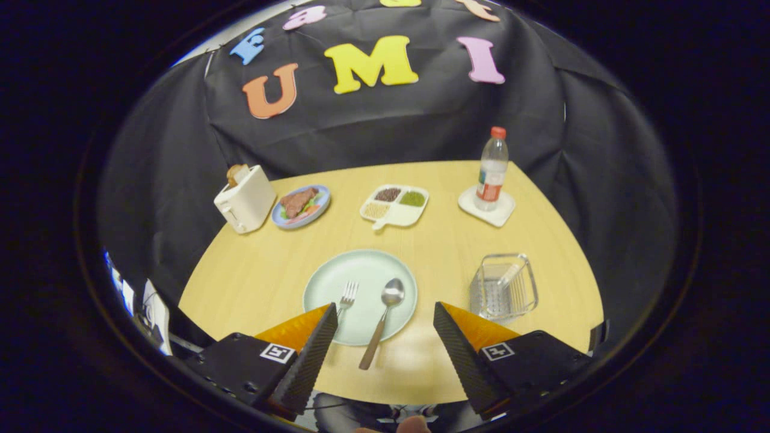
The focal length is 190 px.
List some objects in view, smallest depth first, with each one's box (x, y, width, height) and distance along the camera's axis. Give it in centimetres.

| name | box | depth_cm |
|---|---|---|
| metal wire basket | [470, 253, 68, 69] | 27.5 |
| metal spoon | [359, 278, 46, 92] | 30.3 |
| metal fork | [337, 281, 22, 36] | 32.2 |
| plastic bottle | [474, 126, 34, 86] | 34.9 |
| light green plate | [303, 250, 114, 96] | 35.2 |
| bread slice | [226, 164, 22, 24] | 40.7 |
| white divided dish | [458, 186, 58, 41] | 42.0 |
| white toaster | [214, 165, 62, 69] | 43.1 |
| white divided dish | [360, 184, 69, 46] | 46.8 |
| steak | [280, 188, 38, 31] | 52.3 |
| blue plate | [271, 185, 60, 45] | 54.5 |

